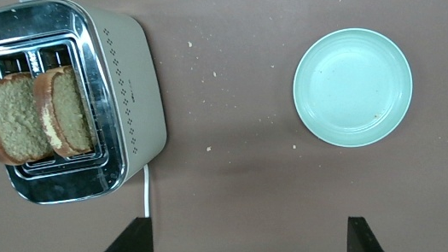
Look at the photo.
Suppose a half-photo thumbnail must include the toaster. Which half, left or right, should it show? Left.
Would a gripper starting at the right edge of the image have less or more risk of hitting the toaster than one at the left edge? Less.
